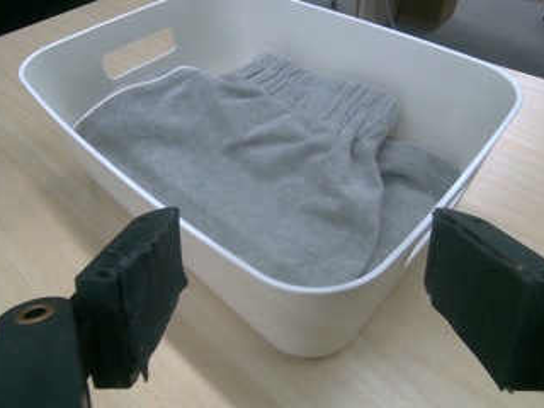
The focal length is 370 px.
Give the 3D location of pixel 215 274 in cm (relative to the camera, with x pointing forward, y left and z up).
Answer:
(18.2, 2.8, -3.5)

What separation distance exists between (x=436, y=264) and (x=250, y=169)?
7.54 inches

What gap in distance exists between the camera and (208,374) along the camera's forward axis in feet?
0.666

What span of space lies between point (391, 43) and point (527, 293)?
0.766ft

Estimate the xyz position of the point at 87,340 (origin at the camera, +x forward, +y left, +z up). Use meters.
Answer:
(0.060, 0.030, -0.022)

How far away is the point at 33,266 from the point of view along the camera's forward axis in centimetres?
25.2

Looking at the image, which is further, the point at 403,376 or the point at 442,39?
the point at 442,39

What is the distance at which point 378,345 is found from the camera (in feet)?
0.691

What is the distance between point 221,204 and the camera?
25.8 cm

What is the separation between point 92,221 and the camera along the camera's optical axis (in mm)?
275

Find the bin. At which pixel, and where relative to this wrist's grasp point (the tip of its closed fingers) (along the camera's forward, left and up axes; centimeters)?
(318, 320), offset (4.0, -1.1, -4.0)

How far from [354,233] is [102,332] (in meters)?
0.183

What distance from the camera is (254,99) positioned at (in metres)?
0.281

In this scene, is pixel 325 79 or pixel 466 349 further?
pixel 325 79

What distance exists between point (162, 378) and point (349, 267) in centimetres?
12.3

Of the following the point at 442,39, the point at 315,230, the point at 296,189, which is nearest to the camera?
the point at 315,230

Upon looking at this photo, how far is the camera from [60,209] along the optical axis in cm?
28.5

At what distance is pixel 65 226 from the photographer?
0.274 m
